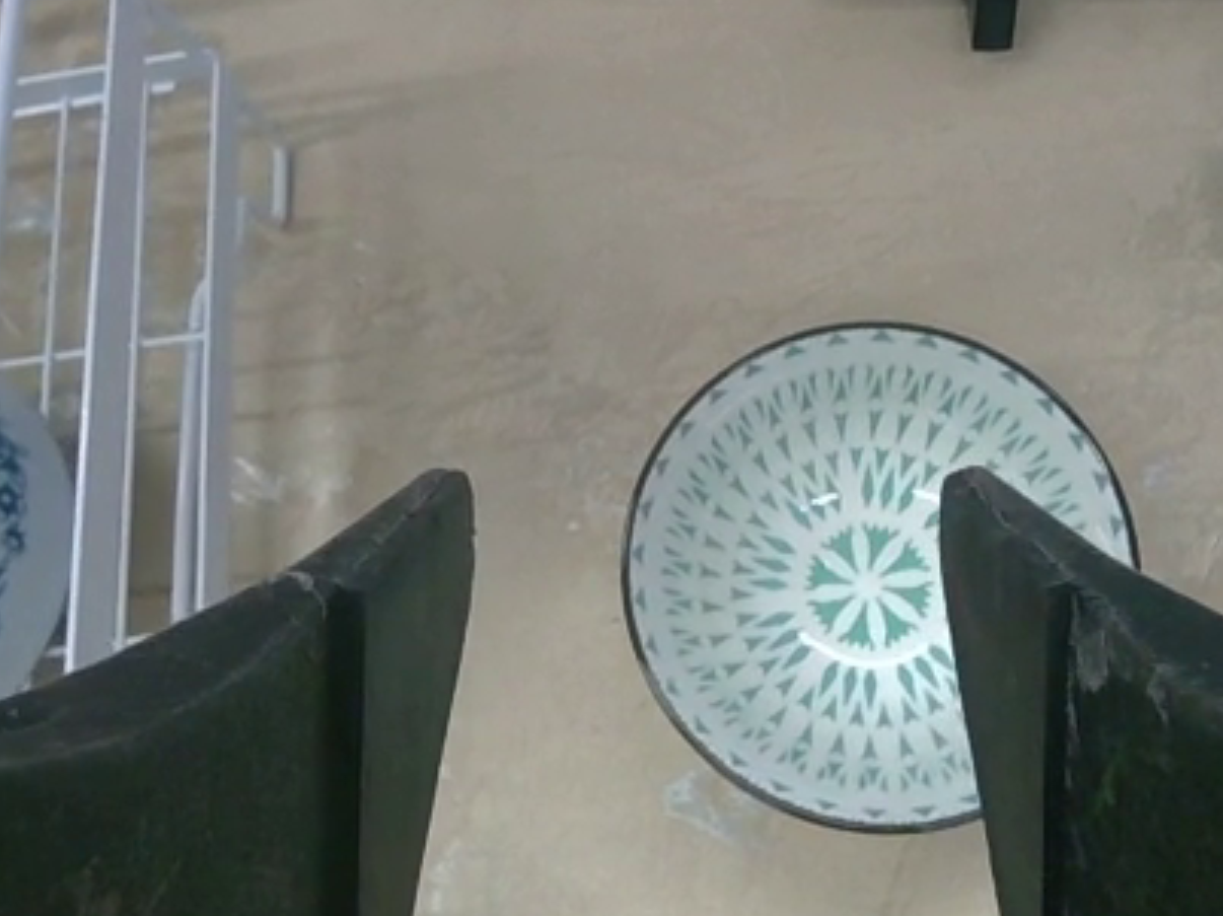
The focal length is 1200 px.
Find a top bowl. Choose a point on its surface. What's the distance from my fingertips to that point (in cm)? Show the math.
Where the fingertips would meet: at (704, 496), depth ~ 15.0 cm
Top bowl: at (786, 594), depth ~ 31.5 cm
Ahead = object depth - fingertip depth = 31.5 - 15.0 = 16.5 cm
Right of the fingertips ~ 2.0 cm
Down from the fingertips ~ 4.4 cm
Straight-line distance = sqrt(ahead**2 + right**2 + down**2) = sqrt(16.5**2 + 2.0**2 + 4.4**2) = 17.2 cm
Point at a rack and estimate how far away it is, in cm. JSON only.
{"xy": [56, 162], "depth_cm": 41.6}
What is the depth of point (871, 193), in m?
0.38
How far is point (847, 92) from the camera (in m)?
0.39
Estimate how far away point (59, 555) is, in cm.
31.5
